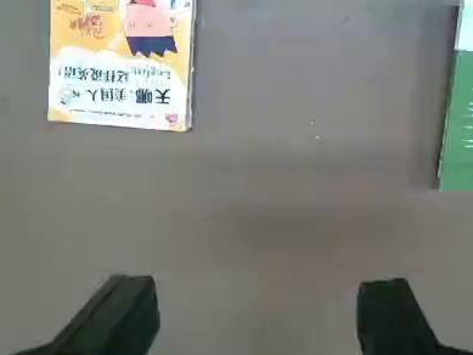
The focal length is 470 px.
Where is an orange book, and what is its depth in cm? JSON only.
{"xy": [120, 28], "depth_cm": 57.9}
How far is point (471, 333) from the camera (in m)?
0.670
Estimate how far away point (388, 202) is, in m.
0.639
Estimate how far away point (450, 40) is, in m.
0.606
